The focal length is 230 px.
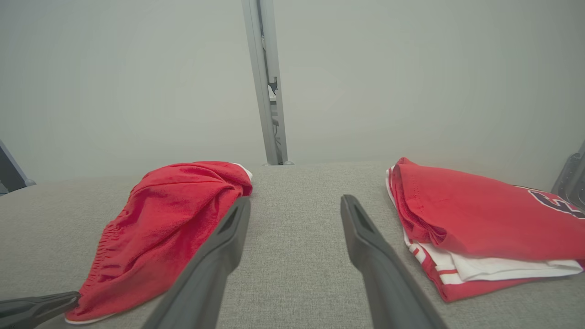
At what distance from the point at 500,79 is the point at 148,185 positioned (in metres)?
0.82

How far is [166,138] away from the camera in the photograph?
702 mm

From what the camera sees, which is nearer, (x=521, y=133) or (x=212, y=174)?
(x=212, y=174)

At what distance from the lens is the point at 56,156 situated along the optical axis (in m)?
0.75

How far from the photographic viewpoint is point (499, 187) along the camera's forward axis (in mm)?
252

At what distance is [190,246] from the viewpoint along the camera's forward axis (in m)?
0.21

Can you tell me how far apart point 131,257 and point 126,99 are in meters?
0.66

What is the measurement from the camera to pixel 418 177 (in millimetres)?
263

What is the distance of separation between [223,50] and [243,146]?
0.865 ft

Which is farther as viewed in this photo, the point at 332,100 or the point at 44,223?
the point at 332,100

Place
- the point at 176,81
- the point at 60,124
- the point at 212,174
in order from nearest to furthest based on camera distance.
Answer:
the point at 212,174 → the point at 176,81 → the point at 60,124

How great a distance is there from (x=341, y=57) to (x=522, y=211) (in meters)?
0.51

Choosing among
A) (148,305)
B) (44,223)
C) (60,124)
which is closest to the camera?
(148,305)

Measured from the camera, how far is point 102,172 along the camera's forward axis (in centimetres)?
77.1

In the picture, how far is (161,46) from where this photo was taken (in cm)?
58.3

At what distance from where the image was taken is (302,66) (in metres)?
0.59

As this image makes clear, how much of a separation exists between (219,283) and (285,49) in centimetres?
63.0

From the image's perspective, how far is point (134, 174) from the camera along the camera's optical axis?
76.6 centimetres

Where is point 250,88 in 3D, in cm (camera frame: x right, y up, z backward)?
(-11.7, 25.8, -62.5)

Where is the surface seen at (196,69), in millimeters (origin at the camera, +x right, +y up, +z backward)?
(-259, 304, -607)

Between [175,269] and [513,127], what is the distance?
0.89m

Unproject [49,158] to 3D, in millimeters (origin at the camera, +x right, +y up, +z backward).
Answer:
(-847, 83, -756)

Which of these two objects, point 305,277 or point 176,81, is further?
point 176,81
